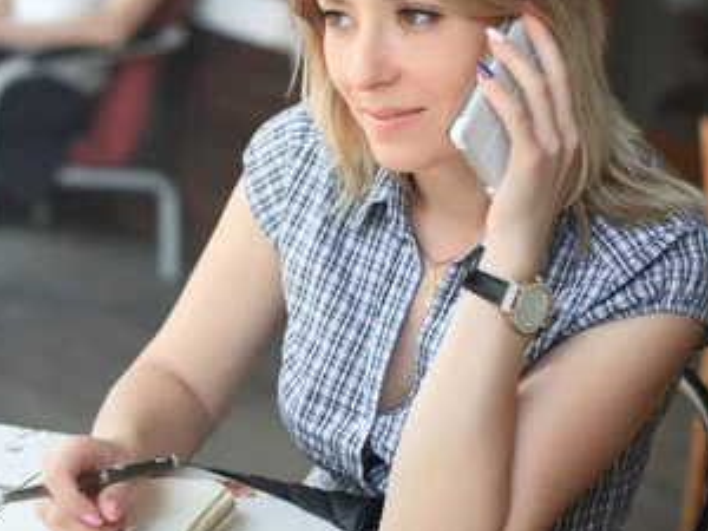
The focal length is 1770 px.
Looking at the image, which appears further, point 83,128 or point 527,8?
point 83,128

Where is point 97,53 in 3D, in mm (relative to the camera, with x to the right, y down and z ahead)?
(-527, -438, 3619)

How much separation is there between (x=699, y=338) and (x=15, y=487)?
512 mm

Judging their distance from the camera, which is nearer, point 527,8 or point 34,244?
point 527,8

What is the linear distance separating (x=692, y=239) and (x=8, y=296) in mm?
2618

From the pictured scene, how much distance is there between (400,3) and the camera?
4.18 ft

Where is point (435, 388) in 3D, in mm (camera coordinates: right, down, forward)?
(56, 85, 1231)

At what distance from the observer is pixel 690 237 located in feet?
4.37

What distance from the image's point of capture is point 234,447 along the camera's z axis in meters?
3.03

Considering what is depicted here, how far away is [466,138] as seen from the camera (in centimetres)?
123

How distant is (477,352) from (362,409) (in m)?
0.22

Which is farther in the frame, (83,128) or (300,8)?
(83,128)

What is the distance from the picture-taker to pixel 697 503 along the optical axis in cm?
248

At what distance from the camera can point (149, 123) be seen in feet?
13.7

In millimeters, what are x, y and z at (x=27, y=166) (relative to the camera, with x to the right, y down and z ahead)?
(-680, -206, 3652)

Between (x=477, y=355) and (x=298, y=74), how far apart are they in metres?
0.40

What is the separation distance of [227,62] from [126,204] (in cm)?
47

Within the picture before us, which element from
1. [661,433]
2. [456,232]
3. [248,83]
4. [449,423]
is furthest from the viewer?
[248,83]

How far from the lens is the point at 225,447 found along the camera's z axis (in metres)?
3.03

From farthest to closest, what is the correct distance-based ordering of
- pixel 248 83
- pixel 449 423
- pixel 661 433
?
pixel 248 83
pixel 661 433
pixel 449 423

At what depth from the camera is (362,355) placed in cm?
143

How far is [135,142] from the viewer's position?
12.8 ft

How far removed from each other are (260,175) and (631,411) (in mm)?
416
